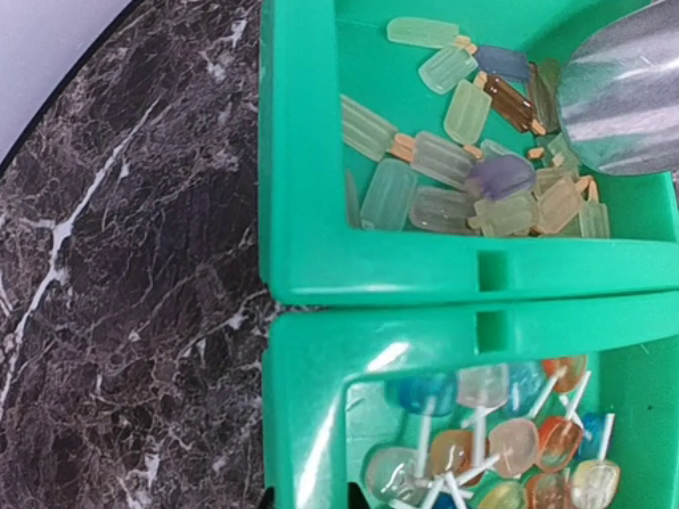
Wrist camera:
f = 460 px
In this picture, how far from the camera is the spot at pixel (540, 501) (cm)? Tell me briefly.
It's 14.8 cm away.
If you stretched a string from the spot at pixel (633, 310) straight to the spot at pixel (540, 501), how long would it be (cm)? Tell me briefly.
I get 10.7 cm.
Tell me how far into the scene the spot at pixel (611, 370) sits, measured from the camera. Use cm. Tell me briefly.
I'd say 16.5 cm.
